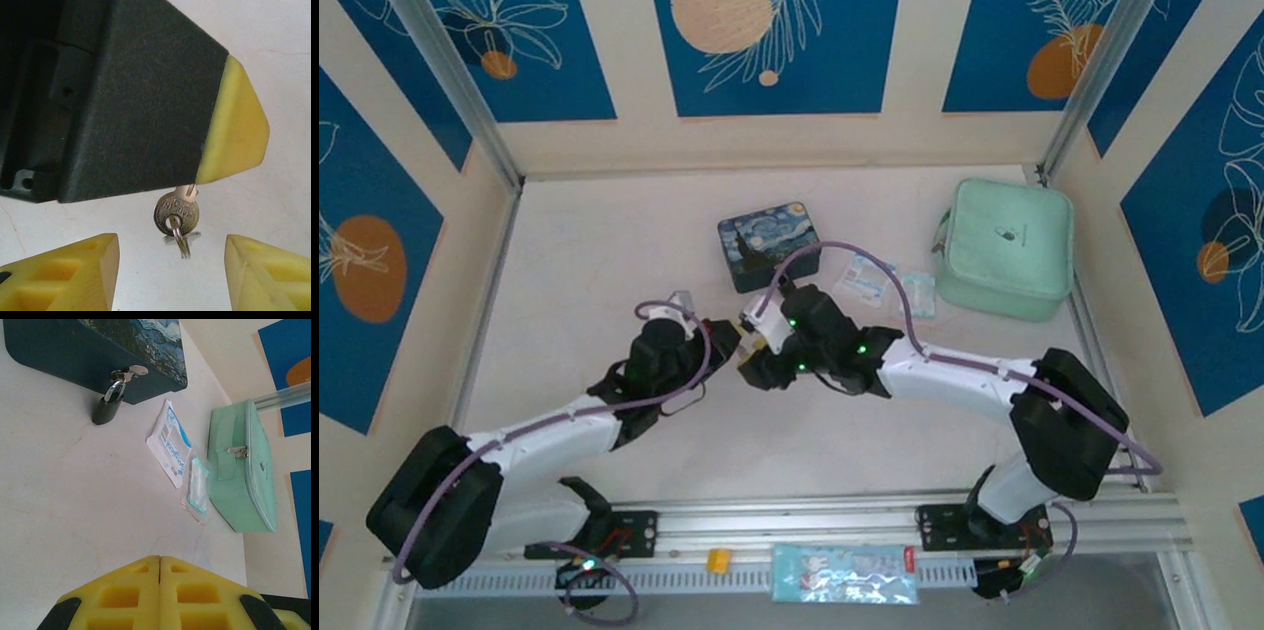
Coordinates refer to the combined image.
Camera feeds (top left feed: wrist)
sideways + vertical offset from gripper axis to the key near 176,211
(Unit: millimetres) Tell me briefly.
Answer:
2 mm right and 4 mm up should do it.
the depth at the key near 176,211? (Unit: millimetres) Tell me briefly.
Answer:
Roughly 107 mm.
